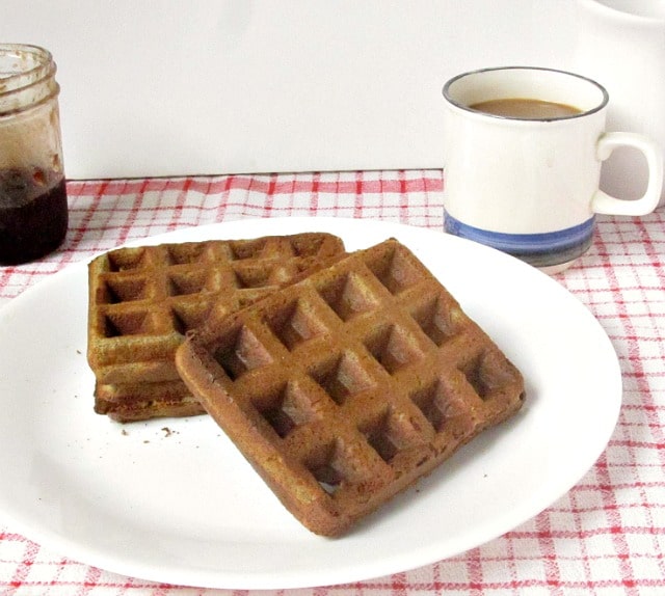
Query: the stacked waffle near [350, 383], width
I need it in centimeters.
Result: approx. 10.4 cm
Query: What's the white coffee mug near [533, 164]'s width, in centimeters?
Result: approx. 9.5 cm
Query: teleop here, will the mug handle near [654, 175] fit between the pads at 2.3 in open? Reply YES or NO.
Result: YES
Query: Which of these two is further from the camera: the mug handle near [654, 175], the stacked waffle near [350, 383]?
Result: the mug handle
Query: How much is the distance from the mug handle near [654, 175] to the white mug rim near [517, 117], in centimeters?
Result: approx. 7.7 cm
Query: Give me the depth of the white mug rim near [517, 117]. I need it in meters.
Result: approx. 0.685 m
